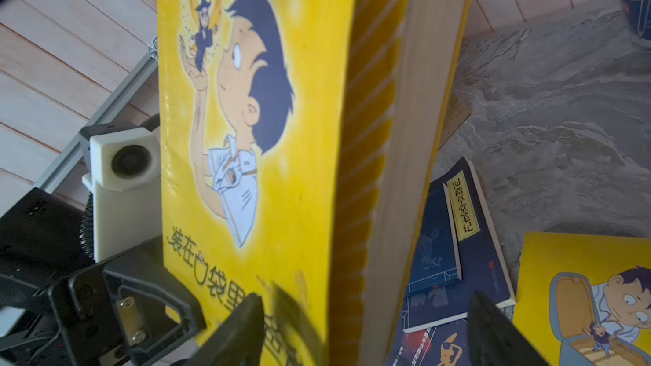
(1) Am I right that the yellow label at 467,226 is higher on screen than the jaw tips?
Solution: Yes.
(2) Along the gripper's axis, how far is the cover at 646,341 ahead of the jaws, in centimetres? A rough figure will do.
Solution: 7 cm.
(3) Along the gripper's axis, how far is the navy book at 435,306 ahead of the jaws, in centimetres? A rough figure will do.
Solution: 16 cm.
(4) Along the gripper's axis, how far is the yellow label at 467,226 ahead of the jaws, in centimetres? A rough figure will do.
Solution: 22 cm.
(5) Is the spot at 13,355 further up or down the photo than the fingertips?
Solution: Down.
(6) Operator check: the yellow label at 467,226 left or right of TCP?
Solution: Right.
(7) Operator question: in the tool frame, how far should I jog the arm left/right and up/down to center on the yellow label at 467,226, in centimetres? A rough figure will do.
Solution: Right: 12 cm and down: 16 cm.
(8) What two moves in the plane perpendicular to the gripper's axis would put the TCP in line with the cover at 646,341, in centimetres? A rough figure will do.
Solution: Right: 20 cm and down: 13 cm.
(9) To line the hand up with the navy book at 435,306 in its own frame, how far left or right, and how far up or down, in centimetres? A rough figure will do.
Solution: Right: 8 cm and down: 22 cm.
